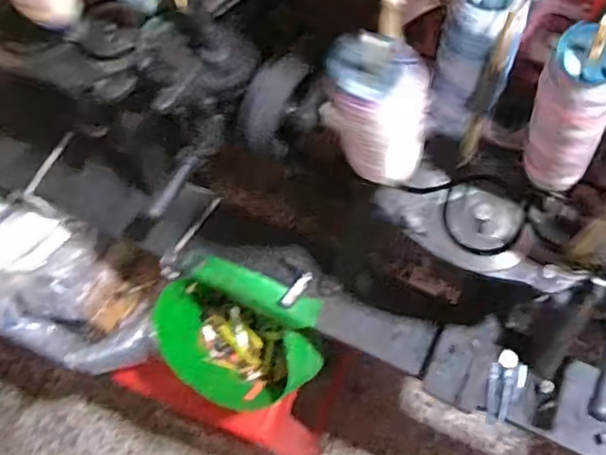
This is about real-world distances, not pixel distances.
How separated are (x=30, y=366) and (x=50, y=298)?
2.073 feet

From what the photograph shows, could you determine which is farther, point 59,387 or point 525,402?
point 59,387

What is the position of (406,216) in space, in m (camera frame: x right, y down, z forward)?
(0.092, -0.010, 0.524)

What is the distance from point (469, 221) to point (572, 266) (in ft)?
0.315

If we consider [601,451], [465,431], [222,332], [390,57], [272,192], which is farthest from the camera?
[465,431]

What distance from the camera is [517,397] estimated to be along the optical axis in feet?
2.126

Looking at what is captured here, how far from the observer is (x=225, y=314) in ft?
2.843

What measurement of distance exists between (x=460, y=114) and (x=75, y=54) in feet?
1.318

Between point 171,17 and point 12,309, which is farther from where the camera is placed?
point 12,309

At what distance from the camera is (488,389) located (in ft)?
2.145

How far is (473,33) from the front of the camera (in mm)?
403

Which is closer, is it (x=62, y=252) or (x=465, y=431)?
(x=62, y=252)

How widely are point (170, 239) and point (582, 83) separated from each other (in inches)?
20.78

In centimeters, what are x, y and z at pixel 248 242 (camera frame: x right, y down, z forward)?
(-6.5, 1.8, 77.2)

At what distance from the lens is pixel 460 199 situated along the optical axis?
53.2cm

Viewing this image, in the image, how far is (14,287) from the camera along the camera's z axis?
2.852 feet

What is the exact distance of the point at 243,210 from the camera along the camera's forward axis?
772 millimetres

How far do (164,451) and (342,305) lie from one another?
743 millimetres

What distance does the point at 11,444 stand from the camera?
1319mm

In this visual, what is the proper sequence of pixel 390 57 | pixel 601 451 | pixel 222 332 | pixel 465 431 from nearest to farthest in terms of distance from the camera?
1. pixel 390 57
2. pixel 601 451
3. pixel 222 332
4. pixel 465 431

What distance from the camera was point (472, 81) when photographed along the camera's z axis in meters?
0.444

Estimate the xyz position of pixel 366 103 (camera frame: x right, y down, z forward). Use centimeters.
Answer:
(4.3, -8.3, 39.6)
